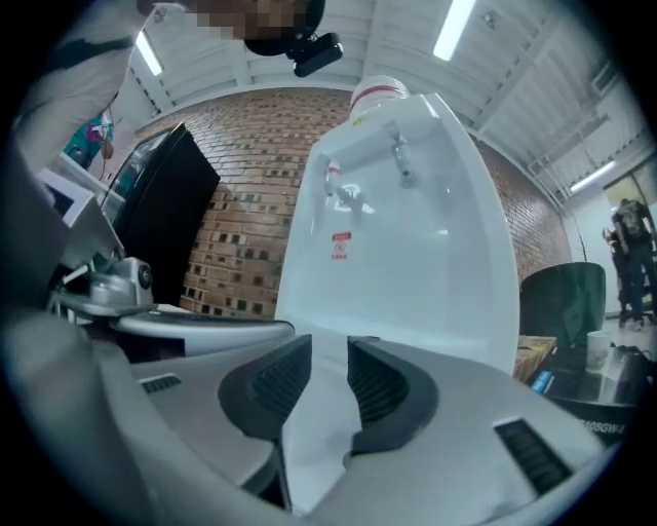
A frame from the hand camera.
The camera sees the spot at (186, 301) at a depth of 612 millimeters.
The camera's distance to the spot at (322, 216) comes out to 273 millimeters.
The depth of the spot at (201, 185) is 631 millimeters.
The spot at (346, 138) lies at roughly 251 millimeters from the camera.
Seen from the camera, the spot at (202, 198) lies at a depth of 670 millimeters.
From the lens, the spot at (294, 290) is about 263 millimeters away.
